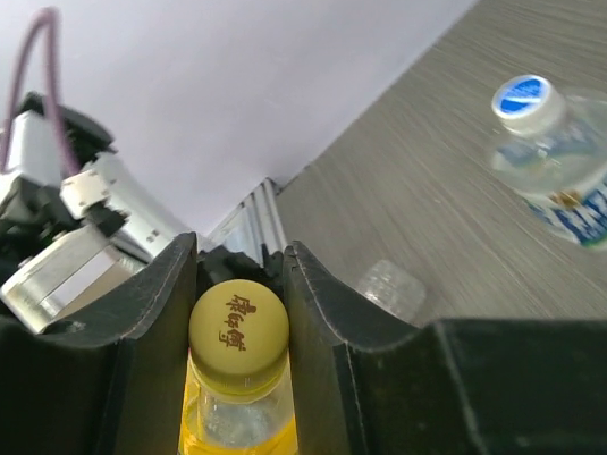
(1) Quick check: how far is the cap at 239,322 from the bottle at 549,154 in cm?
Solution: about 22.5 cm
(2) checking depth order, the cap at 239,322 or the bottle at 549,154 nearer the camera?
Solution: the cap
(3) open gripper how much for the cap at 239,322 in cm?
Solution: about 2.5 cm
